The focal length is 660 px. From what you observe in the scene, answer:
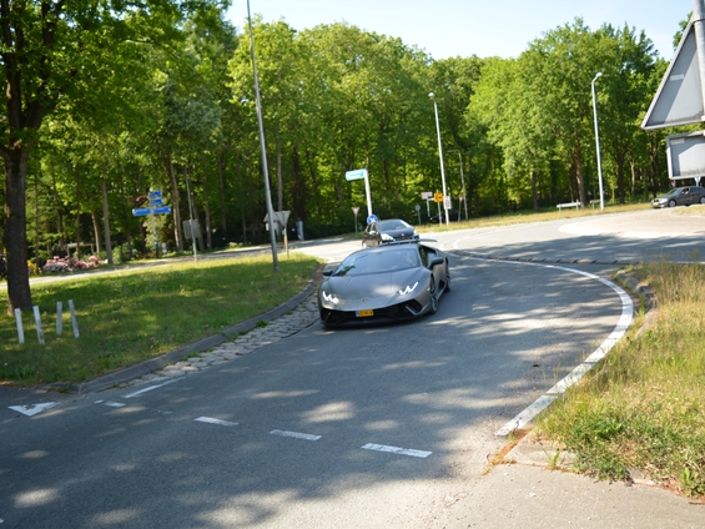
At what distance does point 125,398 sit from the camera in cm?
764

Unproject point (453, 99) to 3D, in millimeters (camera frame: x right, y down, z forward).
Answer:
(10752, -17588, 69873)

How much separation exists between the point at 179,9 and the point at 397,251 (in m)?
9.19

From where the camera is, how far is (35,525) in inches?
168

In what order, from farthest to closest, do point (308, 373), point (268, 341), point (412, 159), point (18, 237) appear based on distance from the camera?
point (412, 159), point (18, 237), point (268, 341), point (308, 373)

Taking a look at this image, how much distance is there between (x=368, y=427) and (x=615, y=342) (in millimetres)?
3318

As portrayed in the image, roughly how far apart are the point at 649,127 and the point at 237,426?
13.8 ft

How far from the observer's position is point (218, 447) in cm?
540

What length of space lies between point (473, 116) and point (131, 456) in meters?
63.8

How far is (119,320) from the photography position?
13.2 metres

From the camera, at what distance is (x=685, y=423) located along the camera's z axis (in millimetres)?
4394

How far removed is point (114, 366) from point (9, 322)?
22.6 ft

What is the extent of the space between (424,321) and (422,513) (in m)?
6.60

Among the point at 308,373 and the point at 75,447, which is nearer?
the point at 75,447

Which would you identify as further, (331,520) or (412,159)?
(412,159)

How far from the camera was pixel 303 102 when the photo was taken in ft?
167

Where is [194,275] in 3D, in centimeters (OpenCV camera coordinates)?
(-514, 34, 2136)

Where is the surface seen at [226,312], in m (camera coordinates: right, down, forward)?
(-2.48, 0.94, 12.94)

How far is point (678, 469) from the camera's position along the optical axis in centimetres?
389

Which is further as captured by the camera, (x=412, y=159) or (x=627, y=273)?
(x=412, y=159)

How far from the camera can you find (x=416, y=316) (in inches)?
409

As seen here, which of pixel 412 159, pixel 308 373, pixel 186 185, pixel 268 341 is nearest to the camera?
pixel 308 373

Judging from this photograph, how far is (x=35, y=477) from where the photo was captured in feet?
17.0
